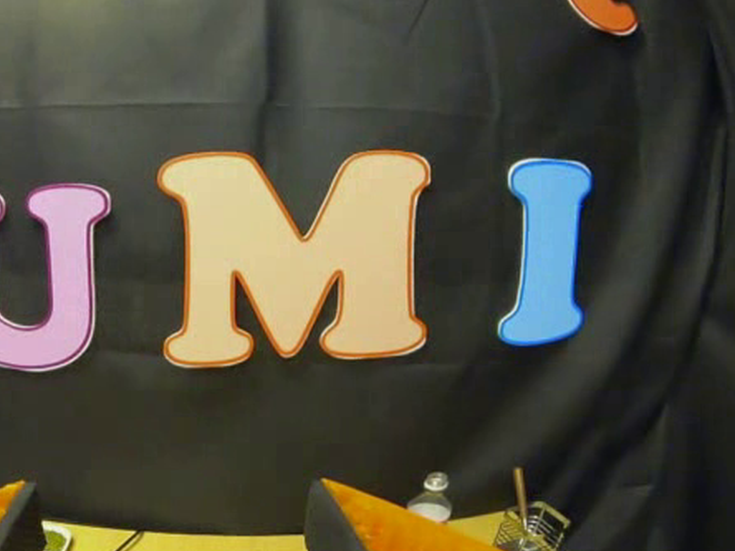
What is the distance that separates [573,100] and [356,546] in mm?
828

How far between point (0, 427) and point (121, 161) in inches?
19.22

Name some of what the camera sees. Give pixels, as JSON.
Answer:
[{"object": "wire holder", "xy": [537, 525]}]

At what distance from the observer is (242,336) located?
66.5 centimetres

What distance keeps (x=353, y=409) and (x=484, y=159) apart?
42.8cm

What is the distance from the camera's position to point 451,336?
2.392 feet

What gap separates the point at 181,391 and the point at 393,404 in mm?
292

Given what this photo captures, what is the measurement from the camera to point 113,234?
62.9 cm

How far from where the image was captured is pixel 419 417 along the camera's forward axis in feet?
2.395

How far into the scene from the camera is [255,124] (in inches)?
26.10

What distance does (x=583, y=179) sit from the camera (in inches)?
30.25

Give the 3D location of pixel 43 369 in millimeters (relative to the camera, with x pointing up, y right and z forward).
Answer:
(-157, -435, 618)

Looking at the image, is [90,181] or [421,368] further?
[421,368]

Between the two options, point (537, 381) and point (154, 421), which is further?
point (537, 381)

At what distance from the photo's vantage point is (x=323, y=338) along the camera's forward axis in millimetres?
687

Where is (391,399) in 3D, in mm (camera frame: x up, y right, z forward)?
(-192, 41, 720)

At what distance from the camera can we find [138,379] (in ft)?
2.133
